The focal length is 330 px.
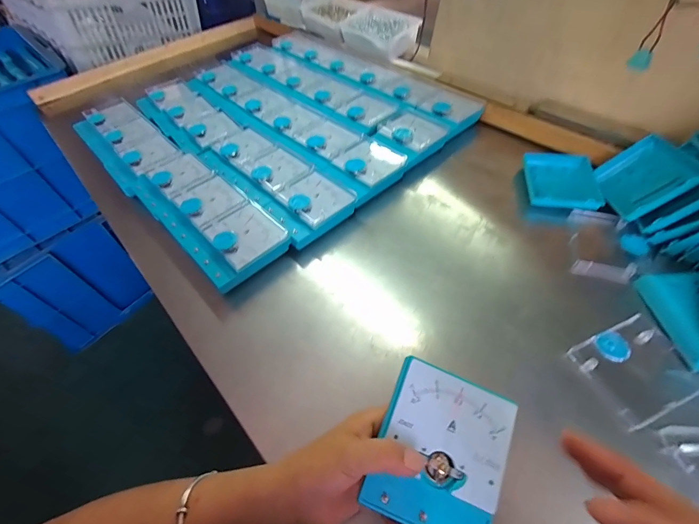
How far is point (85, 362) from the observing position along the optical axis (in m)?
1.36

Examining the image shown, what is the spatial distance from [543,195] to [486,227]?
96mm

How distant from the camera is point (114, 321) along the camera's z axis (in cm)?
129.3

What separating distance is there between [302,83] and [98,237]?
3.006ft

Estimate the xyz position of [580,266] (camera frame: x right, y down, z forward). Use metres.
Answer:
(0.294, 0.006, 0.428)

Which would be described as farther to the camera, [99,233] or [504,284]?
[99,233]

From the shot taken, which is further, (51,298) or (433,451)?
(51,298)

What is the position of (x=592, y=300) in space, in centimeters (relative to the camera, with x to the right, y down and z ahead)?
(28.7, 4.6, 39.7)

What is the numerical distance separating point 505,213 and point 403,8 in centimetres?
121.9

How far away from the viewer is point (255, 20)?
1060 millimetres

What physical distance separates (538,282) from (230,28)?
3.747ft

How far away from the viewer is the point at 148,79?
3.172 ft

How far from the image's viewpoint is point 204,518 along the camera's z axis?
25.1 cm

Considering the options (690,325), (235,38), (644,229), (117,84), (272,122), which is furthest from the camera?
(235,38)

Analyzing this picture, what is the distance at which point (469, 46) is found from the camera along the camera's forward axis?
65.3cm

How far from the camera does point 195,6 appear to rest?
1.04 metres

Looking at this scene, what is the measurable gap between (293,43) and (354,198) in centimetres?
62.7

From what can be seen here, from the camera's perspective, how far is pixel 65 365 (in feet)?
4.41

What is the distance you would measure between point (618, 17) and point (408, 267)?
455 millimetres

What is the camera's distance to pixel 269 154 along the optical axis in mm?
564

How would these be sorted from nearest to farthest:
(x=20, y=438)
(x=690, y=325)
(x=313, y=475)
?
(x=313, y=475) → (x=690, y=325) → (x=20, y=438)

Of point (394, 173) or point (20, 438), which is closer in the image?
point (394, 173)

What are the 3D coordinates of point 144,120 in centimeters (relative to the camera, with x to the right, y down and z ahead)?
(-41.0, -28.2, 66.7)
